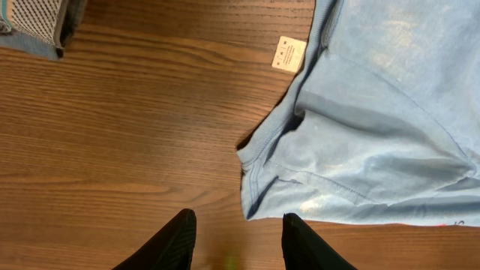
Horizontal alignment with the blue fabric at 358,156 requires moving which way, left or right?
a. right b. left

a

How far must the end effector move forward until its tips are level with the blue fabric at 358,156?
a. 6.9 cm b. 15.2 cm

b

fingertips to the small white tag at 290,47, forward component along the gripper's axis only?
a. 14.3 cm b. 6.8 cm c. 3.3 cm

a

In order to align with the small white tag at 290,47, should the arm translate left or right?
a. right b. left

a

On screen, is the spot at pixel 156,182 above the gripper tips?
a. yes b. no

a

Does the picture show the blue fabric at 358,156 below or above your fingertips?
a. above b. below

a

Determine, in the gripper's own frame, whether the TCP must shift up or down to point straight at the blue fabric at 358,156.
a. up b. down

b

